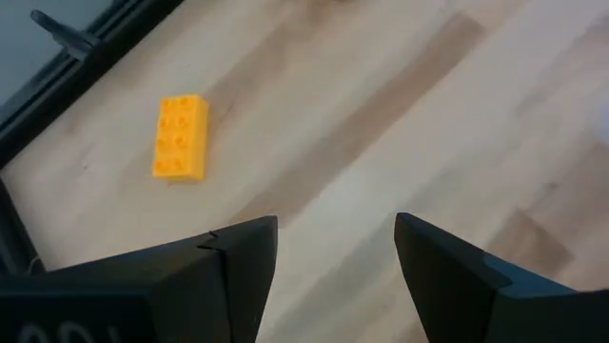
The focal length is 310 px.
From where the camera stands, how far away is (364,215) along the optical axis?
219mm

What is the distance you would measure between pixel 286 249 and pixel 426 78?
0.165 m

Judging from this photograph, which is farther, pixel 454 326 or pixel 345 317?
pixel 345 317

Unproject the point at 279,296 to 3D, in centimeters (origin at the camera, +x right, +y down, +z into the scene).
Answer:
(-2.0, 8.7, 21.9)

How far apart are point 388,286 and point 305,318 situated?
0.061 m

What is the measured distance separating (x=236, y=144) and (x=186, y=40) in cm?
12.3

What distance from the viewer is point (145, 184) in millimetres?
264

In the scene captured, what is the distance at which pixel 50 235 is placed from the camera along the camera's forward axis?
27.2 centimetres

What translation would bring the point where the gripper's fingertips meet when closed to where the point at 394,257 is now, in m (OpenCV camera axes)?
(0.049, 0.038, 0.099)

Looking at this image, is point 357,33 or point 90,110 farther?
point 90,110

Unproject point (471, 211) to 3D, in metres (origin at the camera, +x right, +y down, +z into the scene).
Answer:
(0.110, 0.025, 0.205)

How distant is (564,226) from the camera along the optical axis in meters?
0.191

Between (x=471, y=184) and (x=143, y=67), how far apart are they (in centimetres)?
30.4

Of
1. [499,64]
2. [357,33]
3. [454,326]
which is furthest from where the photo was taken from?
[357,33]

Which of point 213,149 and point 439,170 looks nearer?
point 439,170

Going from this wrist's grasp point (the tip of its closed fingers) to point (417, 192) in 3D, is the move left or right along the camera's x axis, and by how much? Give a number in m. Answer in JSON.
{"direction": "right", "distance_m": 0.067}

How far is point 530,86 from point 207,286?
0.250 metres

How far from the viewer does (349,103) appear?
24.1 cm

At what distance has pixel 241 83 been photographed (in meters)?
0.267

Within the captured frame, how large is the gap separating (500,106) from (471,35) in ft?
0.199

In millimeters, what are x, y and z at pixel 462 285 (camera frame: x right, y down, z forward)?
(34, 24, 66)

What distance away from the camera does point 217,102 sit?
10.52 inches

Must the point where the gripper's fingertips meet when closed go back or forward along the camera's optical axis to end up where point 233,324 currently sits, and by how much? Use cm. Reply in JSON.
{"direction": "back", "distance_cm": 4.5}

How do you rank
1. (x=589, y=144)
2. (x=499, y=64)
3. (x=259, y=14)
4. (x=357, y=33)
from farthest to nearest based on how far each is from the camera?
(x=259, y=14) > (x=357, y=33) > (x=499, y=64) > (x=589, y=144)

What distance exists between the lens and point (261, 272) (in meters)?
0.083

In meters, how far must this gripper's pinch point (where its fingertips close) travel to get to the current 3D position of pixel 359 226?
0.113

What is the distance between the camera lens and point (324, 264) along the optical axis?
0.217 m
